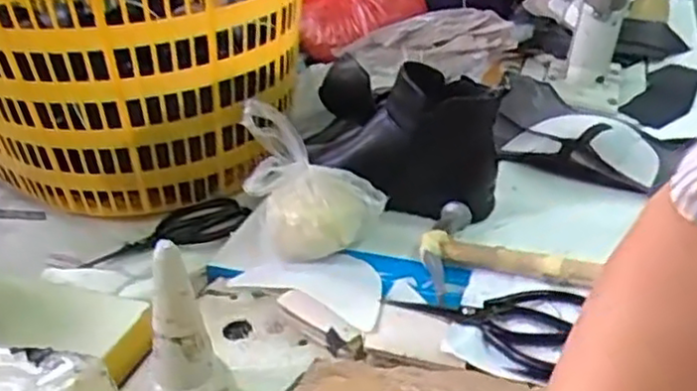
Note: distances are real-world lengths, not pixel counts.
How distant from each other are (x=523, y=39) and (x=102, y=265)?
69.1cm

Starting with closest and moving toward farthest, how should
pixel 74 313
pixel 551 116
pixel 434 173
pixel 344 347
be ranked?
pixel 344 347 < pixel 74 313 < pixel 434 173 < pixel 551 116

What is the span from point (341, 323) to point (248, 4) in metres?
0.36

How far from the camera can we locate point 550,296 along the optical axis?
617 mm

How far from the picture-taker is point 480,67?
3.483 feet

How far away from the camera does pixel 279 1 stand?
2.570 ft

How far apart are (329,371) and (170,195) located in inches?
14.53

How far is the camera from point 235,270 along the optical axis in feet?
2.27

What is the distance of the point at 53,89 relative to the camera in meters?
0.73

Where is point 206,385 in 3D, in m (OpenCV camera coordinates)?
(-0.102, 0.137, 0.510)

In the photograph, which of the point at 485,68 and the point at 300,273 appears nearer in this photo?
the point at 300,273

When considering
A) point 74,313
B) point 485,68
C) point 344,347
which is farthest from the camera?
point 485,68

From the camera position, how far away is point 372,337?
0.57 metres

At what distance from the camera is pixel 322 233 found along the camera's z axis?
668 millimetres

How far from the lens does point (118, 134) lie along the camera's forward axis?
763 millimetres

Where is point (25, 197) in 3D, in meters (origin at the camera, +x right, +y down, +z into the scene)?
(-0.397, 0.003, 0.872)

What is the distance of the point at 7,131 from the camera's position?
80.1cm

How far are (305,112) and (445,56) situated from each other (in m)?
0.28

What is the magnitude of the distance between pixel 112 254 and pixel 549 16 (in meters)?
0.79

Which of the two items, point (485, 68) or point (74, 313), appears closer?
point (74, 313)

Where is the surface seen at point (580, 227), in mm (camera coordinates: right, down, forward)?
(242, 34, 743)

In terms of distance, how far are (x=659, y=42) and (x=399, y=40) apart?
0.42 metres

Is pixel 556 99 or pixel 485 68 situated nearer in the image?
pixel 556 99
